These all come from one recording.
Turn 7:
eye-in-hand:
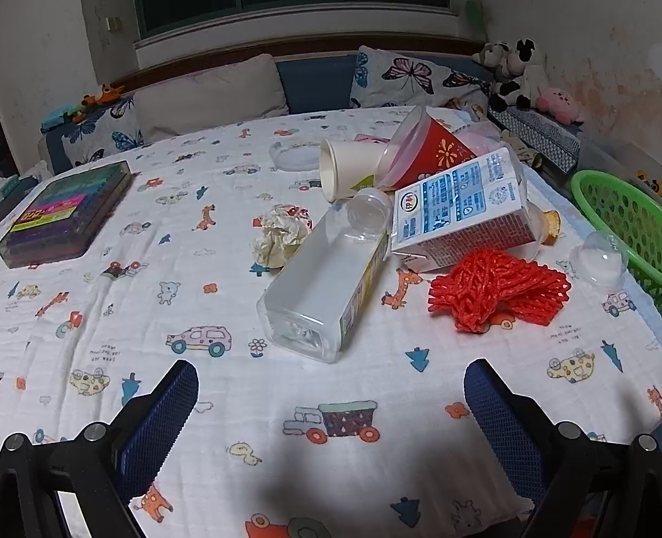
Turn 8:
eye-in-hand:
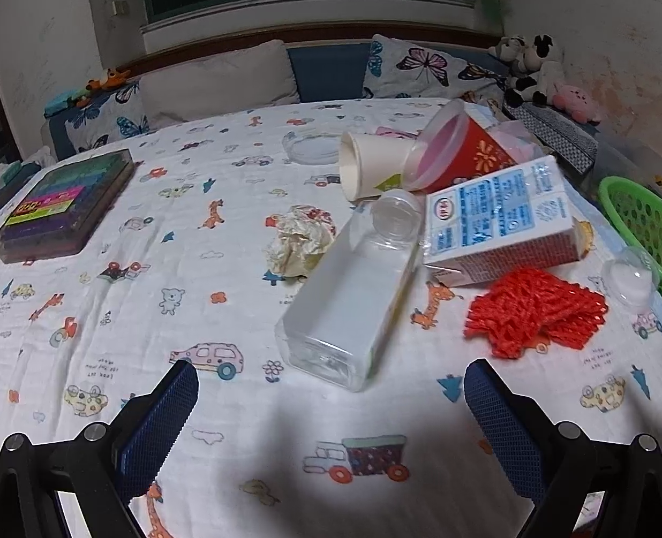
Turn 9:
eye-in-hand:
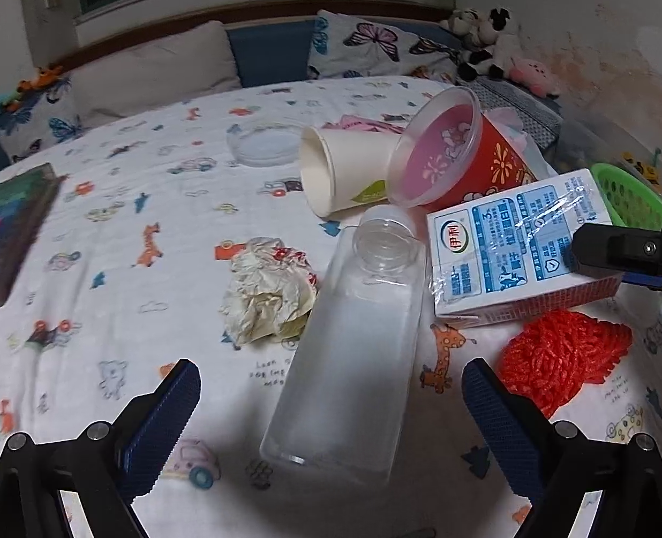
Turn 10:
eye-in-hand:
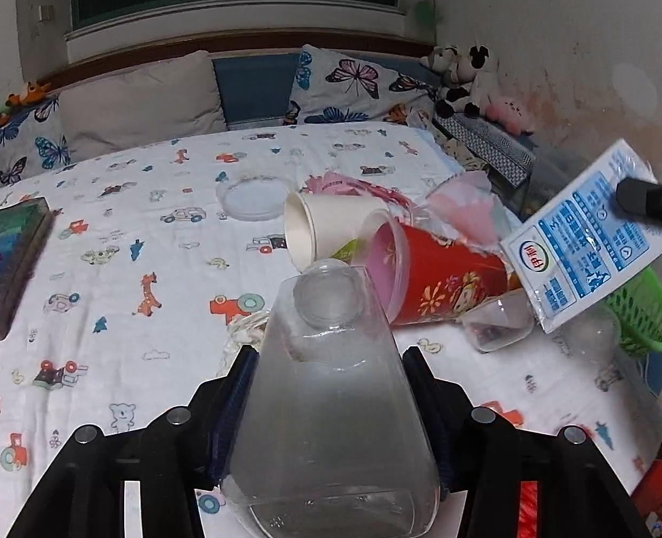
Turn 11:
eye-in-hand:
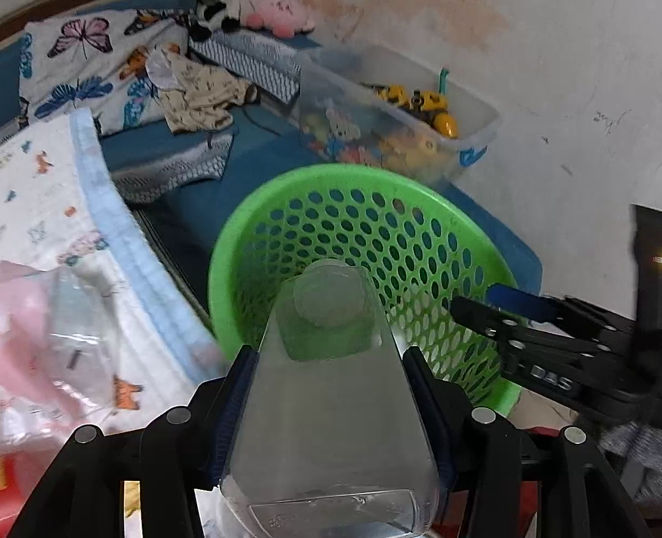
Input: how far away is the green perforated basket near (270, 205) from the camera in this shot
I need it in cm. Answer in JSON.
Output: {"estimate_cm": 26.7}
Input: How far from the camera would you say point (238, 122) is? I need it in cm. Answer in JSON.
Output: {"estimate_cm": 83.9}
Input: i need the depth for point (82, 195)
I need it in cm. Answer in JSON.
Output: {"estimate_cm": 24.3}
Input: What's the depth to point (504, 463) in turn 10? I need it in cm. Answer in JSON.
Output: {"estimate_cm": 5.6}
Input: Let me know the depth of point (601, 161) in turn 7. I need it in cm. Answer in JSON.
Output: {"estimate_cm": 66.0}
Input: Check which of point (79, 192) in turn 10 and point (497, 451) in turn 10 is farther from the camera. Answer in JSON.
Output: {"estimate": "point (79, 192) in turn 10"}
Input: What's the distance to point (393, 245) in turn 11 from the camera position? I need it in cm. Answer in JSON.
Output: {"estimate_cm": 37.8}
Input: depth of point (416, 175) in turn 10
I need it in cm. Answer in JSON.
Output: {"estimate_cm": 45.9}
